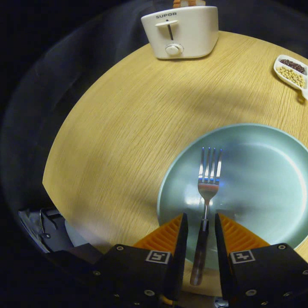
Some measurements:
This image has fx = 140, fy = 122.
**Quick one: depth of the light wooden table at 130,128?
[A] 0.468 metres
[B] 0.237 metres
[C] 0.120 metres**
B

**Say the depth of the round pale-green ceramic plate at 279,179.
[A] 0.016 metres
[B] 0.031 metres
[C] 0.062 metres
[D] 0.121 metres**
D

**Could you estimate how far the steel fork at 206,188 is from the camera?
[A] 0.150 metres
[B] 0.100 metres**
A

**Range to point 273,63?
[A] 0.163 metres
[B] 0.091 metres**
A

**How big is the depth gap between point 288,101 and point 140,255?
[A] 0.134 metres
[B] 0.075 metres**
B

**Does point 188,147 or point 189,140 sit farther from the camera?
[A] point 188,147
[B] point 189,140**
B

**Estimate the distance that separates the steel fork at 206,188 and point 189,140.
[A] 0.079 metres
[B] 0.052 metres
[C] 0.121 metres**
A

